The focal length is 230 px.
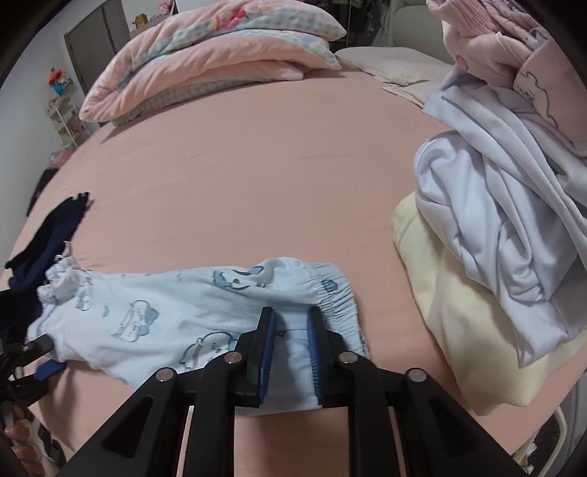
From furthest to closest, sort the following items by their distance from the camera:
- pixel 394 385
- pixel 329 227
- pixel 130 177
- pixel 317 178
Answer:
1. pixel 130 177
2. pixel 317 178
3. pixel 329 227
4. pixel 394 385

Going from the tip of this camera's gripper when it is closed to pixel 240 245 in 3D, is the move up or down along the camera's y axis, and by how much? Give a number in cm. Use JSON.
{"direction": "up", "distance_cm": 4.5}

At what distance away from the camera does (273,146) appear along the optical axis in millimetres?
282

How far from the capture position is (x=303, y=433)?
10.5cm

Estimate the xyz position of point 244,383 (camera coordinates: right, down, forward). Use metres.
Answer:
(-0.017, 0.044, 0.068)

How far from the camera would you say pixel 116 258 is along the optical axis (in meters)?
0.21

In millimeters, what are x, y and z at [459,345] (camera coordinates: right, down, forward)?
(82, 45, 83)

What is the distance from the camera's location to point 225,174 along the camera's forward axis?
26.0 cm

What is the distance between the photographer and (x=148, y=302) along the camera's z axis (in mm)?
138

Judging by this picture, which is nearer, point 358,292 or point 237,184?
point 358,292

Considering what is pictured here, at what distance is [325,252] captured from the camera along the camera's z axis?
17.8 centimetres

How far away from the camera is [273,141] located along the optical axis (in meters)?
0.29

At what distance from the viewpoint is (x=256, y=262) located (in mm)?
182

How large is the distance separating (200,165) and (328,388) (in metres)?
0.32

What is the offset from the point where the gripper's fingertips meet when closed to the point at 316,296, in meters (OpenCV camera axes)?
(0.012, -0.012, 0.001)

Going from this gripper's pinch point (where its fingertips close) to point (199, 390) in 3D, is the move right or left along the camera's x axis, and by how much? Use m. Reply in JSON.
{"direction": "left", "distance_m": 0.031}

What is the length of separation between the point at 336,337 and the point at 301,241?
0.348ft

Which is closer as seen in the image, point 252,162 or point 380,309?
point 380,309

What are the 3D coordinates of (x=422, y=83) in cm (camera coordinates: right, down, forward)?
(32.5, -43.5, 37.6)

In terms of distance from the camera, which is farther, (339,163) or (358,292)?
(339,163)

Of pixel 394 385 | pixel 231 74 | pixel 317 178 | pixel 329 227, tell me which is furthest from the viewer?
pixel 231 74

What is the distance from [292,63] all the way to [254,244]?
616mm

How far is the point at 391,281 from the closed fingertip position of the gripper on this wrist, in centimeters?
7.8

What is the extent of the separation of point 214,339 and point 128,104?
2.851ft

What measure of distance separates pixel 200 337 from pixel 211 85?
758 mm

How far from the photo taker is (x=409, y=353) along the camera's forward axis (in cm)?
12.3

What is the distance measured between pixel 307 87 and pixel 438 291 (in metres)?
0.55
